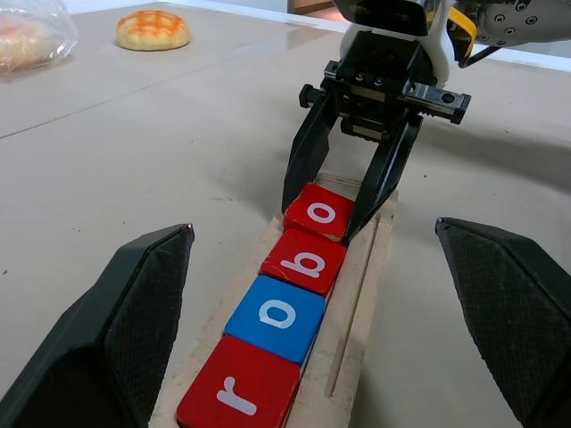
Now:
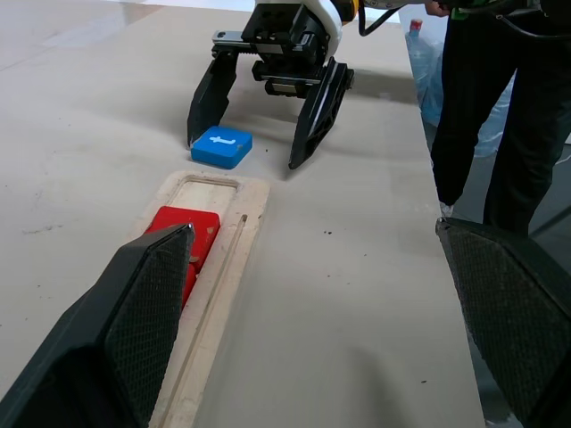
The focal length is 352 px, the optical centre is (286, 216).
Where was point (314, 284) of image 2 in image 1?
[455, 314]
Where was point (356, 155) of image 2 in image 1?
[512, 201]
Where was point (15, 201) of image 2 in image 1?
[197, 171]
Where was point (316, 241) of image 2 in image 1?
hidden
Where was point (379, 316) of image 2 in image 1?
hidden
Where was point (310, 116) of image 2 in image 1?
moved
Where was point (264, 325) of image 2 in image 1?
[400, 336]
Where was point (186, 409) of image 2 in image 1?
[321, 386]
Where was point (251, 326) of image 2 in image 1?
[386, 334]
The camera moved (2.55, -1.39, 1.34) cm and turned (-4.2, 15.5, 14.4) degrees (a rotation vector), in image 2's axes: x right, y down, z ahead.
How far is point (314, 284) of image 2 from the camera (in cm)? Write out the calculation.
In image 1: (455, 314)
Lens distortion: small
Corrected for the turn = (455, 314) rotated by (4.2, -15.5, -14.4) degrees = (362, 250)
Parallax in x = 362 − 314 = 48 px
Pixels from centre = 362 − 286 = 76 px
Depth = (focal length × move right − pixels from centre × move ahead) / parallax = (352 × 2.55 − 76 × 1.34) / 48 = (897.6 − 101.84) / 48 = 795.76 / 48 = 16.6 cm
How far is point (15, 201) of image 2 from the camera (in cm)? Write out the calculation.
In image 1: (197, 171)
Lens distortion: too large to triangulate
Estimated depth ≈ 19.4 cm
